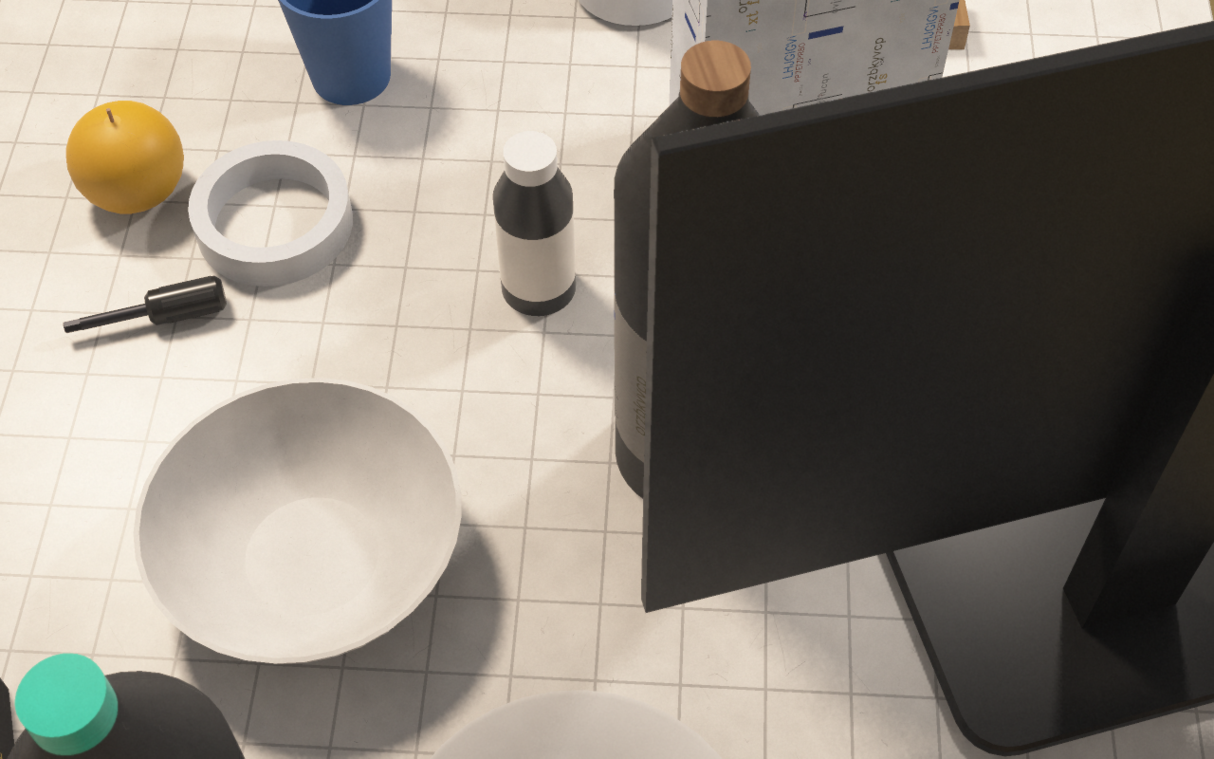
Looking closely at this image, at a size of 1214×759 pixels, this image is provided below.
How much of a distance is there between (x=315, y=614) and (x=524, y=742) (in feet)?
0.459

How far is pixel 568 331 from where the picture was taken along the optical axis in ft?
3.367

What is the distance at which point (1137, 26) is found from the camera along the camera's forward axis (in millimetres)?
1170

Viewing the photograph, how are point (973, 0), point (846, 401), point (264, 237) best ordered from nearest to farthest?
1. point (846, 401)
2. point (264, 237)
3. point (973, 0)

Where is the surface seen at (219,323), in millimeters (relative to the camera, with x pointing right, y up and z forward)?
(-237, 35, 1032)

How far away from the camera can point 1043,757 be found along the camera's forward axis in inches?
34.34

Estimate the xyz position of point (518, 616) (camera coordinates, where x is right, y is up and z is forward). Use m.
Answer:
(-0.048, -0.129, 0.919)

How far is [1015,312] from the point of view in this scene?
2.202 ft

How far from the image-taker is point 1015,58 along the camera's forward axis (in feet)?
3.783

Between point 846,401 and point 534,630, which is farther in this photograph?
point 534,630

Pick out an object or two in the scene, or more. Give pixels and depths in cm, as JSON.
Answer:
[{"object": "bowl", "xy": [297, 520], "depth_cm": 94.9}, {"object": "screwdriver", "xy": [164, 305], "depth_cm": 101.3}]

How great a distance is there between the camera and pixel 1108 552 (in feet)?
2.777

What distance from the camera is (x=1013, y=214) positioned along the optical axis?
0.615m

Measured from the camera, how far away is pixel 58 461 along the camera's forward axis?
977mm

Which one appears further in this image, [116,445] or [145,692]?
[116,445]

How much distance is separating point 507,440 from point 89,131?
325mm

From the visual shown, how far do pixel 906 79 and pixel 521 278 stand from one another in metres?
0.274

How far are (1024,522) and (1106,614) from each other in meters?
0.071
